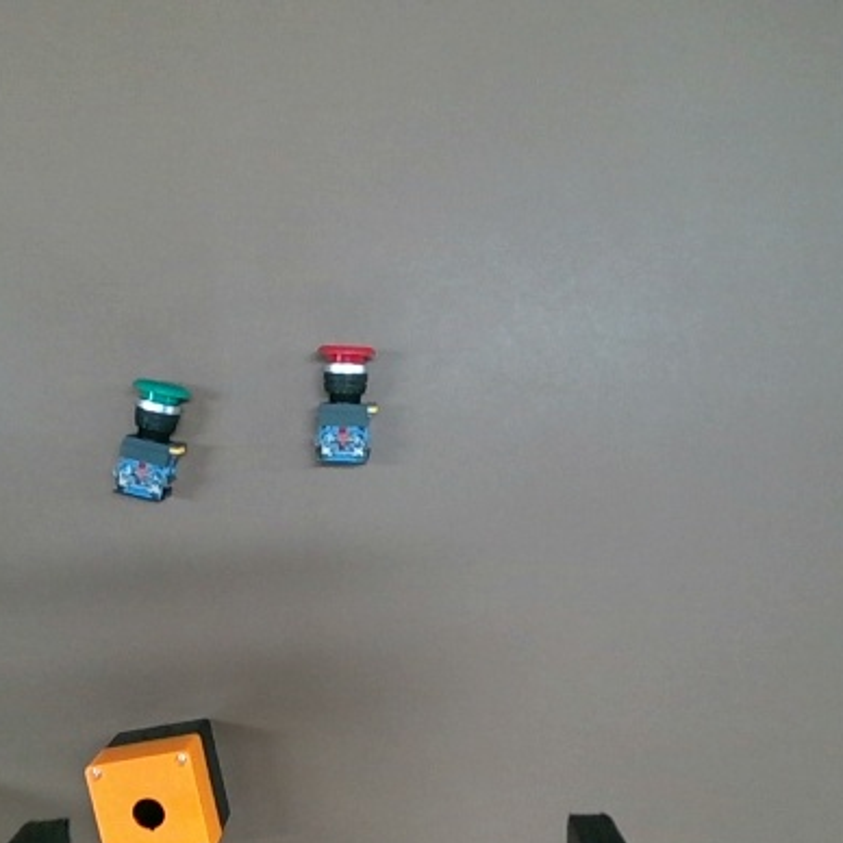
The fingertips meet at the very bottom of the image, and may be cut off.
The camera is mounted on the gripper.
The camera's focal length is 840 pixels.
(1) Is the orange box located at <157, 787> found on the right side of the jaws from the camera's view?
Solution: No
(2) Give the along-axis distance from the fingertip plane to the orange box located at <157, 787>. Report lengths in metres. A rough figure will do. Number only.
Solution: 0.38
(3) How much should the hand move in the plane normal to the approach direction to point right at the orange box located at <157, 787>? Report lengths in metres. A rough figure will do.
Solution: left 0.13, then down 0.16
